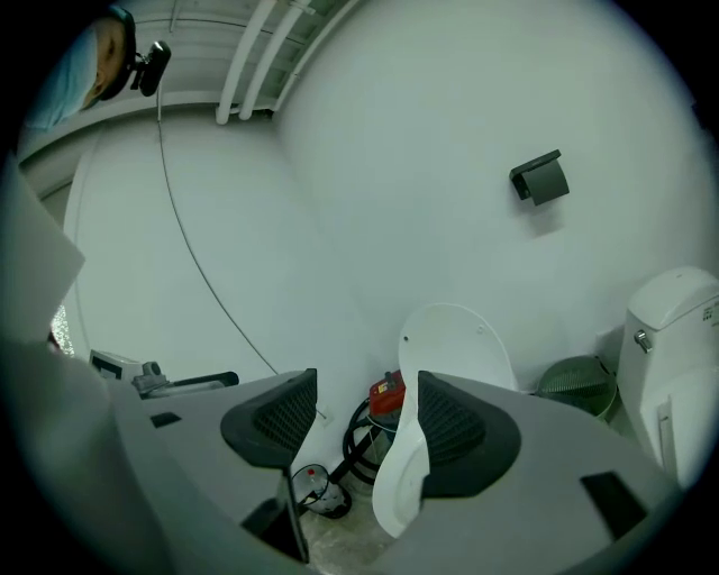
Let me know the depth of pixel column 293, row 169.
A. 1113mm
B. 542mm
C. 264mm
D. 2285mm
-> A
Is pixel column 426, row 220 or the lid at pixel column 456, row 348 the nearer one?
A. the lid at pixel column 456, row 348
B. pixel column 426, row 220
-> A
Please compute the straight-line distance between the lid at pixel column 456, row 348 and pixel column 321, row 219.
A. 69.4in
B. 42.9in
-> B
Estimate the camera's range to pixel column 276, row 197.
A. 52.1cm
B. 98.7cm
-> B
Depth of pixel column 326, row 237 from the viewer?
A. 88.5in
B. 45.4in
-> B
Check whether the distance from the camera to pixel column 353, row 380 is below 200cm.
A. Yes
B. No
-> A
